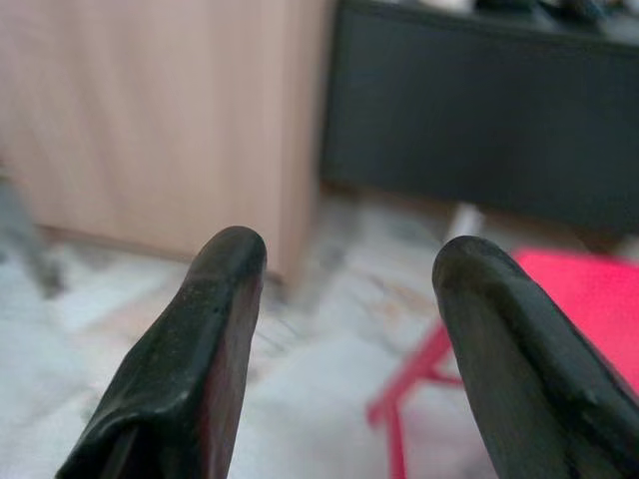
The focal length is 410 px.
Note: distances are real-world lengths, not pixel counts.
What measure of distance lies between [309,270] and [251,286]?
838 millimetres

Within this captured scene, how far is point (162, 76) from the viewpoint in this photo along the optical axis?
1.847 feet

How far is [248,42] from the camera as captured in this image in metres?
0.509

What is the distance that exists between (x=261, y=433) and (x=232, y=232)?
0.650m

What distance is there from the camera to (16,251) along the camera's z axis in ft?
2.889

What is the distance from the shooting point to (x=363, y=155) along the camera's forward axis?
794 millimetres

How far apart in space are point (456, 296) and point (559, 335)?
31mm

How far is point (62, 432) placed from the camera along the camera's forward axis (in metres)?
0.633

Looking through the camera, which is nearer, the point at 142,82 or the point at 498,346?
the point at 498,346

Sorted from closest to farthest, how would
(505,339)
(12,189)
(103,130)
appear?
(505,339) → (103,130) → (12,189)

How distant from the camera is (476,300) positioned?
0.081m

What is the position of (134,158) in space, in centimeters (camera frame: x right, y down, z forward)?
(-31.5, -14.1, 67.5)

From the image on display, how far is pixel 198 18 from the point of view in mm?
501

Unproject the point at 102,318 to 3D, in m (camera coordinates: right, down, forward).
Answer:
(-0.430, 0.150, 0.789)

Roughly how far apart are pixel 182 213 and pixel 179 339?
0.723 m

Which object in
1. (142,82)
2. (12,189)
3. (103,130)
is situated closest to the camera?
(142,82)

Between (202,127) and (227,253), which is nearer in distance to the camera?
(227,253)

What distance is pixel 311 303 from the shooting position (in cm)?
86.3

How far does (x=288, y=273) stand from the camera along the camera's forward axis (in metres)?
0.797

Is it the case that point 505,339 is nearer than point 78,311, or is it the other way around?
point 505,339

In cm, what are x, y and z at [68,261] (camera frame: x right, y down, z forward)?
(-55.0, 4.3, 87.2)

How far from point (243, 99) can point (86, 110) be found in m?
0.265

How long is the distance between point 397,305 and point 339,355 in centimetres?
18.2
